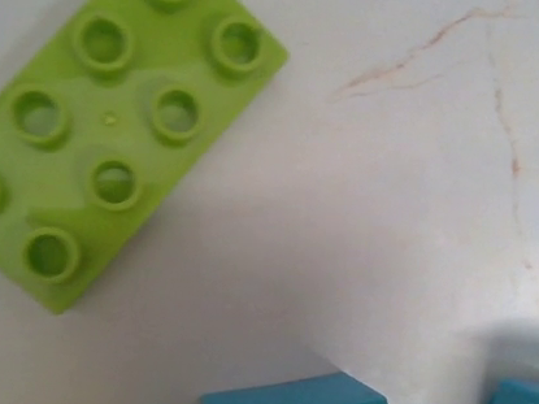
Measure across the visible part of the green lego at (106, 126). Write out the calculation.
True size ≈ 3.0 cm
Edge pixels: (31, 60), (173, 186)
Apparent size = √((173 - 31)² + (186 - 60)²) = 190 px
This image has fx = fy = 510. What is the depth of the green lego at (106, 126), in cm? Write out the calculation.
Depth = focal length × true size / apparent size = 510 × 3.0 / 190 = 8.1 cm
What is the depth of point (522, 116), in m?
0.115
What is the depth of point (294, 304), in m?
0.106
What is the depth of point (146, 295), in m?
0.099
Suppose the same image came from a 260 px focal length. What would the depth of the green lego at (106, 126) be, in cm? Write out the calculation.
Depth = focal length × true size / apparent size = 260 × 3.0 / 190 = 4.1 cm
